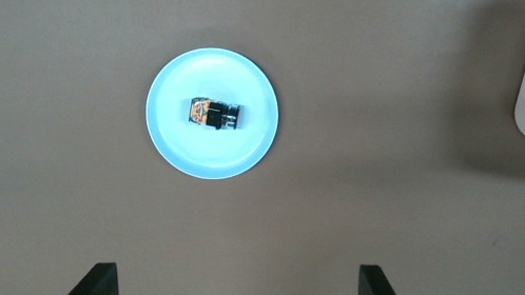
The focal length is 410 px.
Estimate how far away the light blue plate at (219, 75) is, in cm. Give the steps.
True size ≈ 18.6 cm
Edges: (146, 113), (277, 113)
Size in the image = 277 - 146 = 131 px
Distance = focal length · true size / size in the image = 410 · 18.6 / 131 = 58.2 cm
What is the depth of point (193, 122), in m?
0.59
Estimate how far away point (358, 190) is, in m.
0.61
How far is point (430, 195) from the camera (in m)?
0.61
